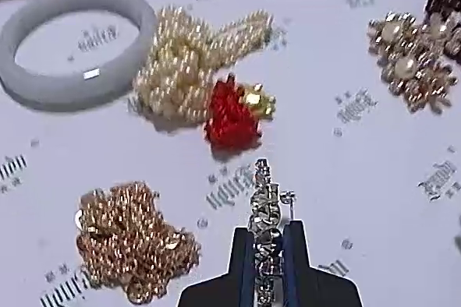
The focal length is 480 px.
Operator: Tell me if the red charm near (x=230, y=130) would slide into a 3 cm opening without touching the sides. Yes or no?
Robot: Yes.
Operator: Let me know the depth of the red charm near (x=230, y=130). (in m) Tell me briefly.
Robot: From the lens, the red charm near (x=230, y=130) is about 0.16 m away.
